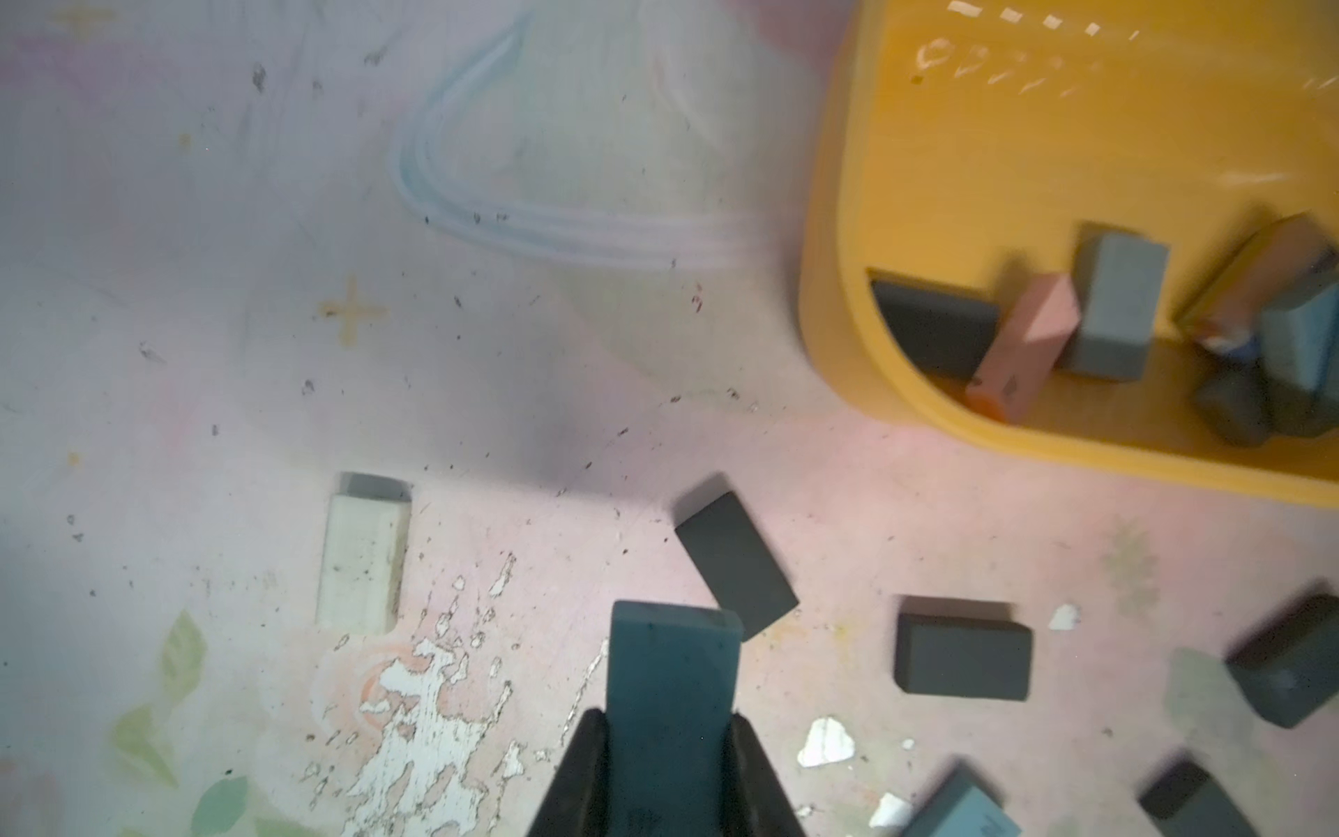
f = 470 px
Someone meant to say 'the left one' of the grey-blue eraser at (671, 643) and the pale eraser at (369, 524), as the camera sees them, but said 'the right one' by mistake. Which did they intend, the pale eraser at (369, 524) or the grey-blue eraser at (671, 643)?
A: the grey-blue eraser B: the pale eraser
B: the pale eraser
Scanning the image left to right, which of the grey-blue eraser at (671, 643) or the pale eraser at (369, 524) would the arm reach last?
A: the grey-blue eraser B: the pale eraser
A: the grey-blue eraser
